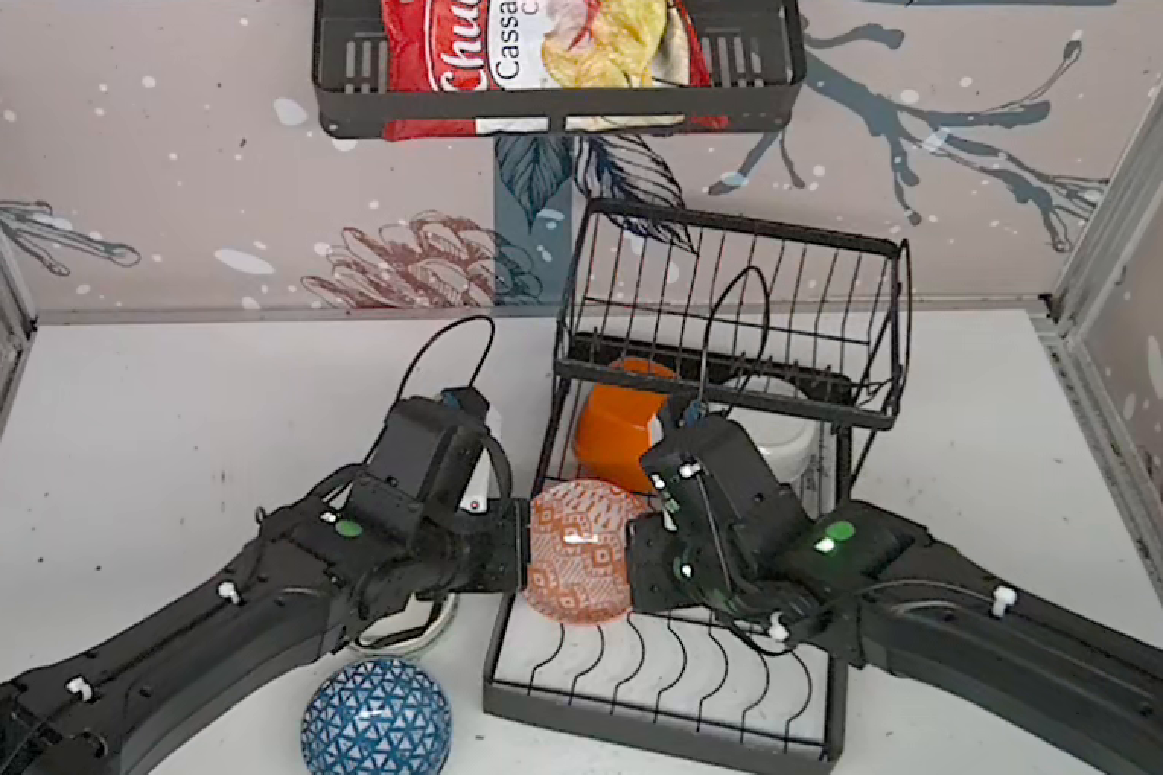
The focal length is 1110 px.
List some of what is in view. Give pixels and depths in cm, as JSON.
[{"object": "red cassava chips bag", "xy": [474, 2], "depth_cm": 87.9}]
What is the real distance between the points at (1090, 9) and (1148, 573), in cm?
52.1
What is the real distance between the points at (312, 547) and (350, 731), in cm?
32.5
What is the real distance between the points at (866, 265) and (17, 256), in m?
0.882
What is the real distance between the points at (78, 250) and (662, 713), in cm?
78.6
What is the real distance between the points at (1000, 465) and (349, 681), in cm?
67.9
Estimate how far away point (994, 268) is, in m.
1.210
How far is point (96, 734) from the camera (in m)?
0.469
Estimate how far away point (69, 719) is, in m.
0.472
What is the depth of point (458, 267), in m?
1.237
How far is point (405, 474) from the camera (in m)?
0.672
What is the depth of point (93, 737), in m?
0.467
